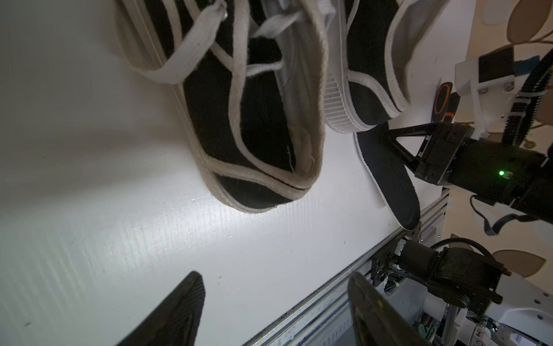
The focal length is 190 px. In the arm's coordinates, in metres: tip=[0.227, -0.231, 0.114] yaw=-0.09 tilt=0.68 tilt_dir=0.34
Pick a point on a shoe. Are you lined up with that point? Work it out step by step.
Shoe: pixel (239, 55)
Going straight down, the gripper lands at: (210, 213)
Gap right in the picture ~ -0.002 m
Gap up in the picture ~ 0.102 m
Picture right, in the arm's axes = (cos(yaw), sin(yaw)) = (cos(-0.09), sin(-0.09)) = (0.996, -0.090)
Picture up, in the arm's axes = (-sin(yaw), cos(yaw)) = (0.090, 0.996)
Move = gap right * picture right + gap up * picture up = -0.002 * (0.996, -0.090) + 0.102 * (0.090, 0.996) = (0.007, 0.102) m
Goal = tip + move = (0.227, -0.231) + (0.007, 0.102) = (0.234, -0.129) m
Length of the move = sqrt(0.007**2 + 0.102**2) = 0.102 m
Lined up (within 0.02 m)? 0.102 >= 0.02, so no
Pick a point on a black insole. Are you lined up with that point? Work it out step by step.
Black insole: pixel (388, 171)
Going straight down, the gripper lands at: (210, 213)
Gap right in the picture ~ 0.293 m
Gap up in the picture ~ 0.005 m
Picture right, in the arm's axes = (cos(yaw), sin(yaw)) = (cos(-0.09), sin(-0.09)) = (0.996, -0.090)
Picture up, in the arm's axes = (-sin(yaw), cos(yaw)) = (0.090, 0.996)
Move = gap right * picture right + gap up * picture up = 0.293 * (0.996, -0.090) + 0.005 * (0.090, 0.996) = (0.292, -0.021) m
Goal = tip + move = (0.227, -0.231) + (0.292, -0.021) = (0.519, -0.252) m
Length of the move = sqrt(0.292**2 + (-0.021)**2) = 0.293 m
Lined up (within 0.02 m)? 0.293 >= 0.02, so no
